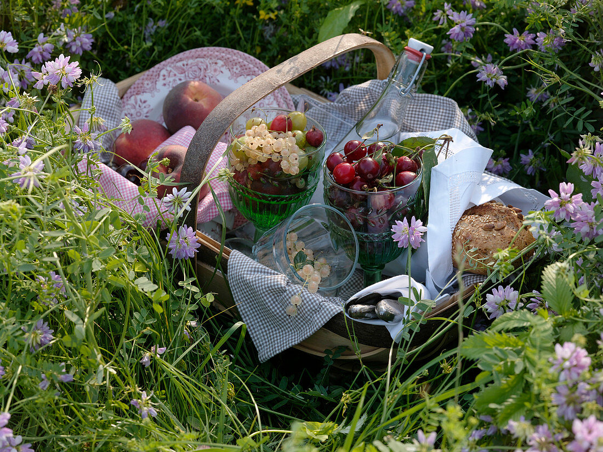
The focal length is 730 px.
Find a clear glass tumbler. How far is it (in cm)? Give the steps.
Pixel: (311, 246)
Edge pixels: (254, 245), (358, 247)
Size in the image = √((358 - 254)² + (247 - 245)²) = 104 px
Actual size ≈ 10.7 cm
Distance = focal length × actual size / size in the image = 730 × 10.7 / 104 = 75.1 cm
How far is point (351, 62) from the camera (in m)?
1.027
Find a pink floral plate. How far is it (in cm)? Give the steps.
Pixel: (198, 68)
Edge pixels: (125, 92), (267, 68)
Size in the image = √((267 - 125)² + (92 - 68)²) = 144 px
Actual size ≈ 19.0 cm
Distance = focal length × actual size / size in the image = 730 × 19.0 / 144 = 96.3 cm
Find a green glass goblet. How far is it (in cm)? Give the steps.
Pixel: (273, 164)
Edge pixels: (258, 238), (284, 109)
Size in the image = √((284 - 258)² + (238 - 109)²) = 132 px
Actual size ≈ 13.7 cm
Distance = focal length × actual size / size in the image = 730 × 13.7 / 132 = 75.8 cm
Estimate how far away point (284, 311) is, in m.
0.719
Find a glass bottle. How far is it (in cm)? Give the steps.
Pixel: (392, 97)
Edge pixels: (339, 149), (426, 44)
Size in the image = √((426 - 339)² + (149 - 44)²) = 136 px
Actual size ≈ 15.7 cm
Distance = focal length × actual size / size in the image = 730 × 15.7 / 136 = 84.3 cm
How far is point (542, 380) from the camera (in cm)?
49.8
